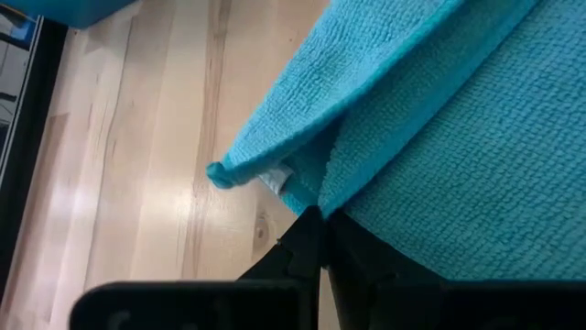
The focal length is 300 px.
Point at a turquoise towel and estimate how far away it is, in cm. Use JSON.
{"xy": [459, 180], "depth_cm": 8.8}
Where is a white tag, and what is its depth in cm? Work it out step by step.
Position in the image: (276, 177)
Endpoints: (268, 186), (287, 167)
Apparent size = √((287 - 268)² + (186 - 167)²) = 27 px
Actual size ≈ 1.1 cm
Depth = focal length × actual size / apparent size = 300 × 1.1 / 27 = 12.2 cm
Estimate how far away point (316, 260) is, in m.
0.067
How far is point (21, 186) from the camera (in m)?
0.266
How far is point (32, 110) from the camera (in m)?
0.272
